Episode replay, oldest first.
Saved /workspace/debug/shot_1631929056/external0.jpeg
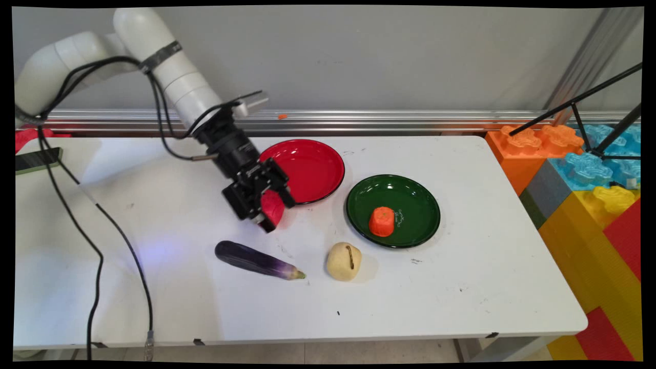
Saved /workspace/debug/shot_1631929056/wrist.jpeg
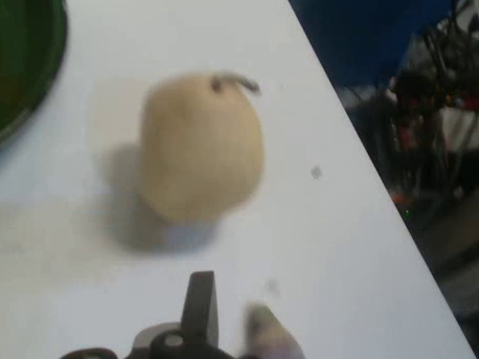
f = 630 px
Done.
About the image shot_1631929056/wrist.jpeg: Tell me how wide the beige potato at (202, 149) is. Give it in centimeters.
Roughly 6.3 cm.

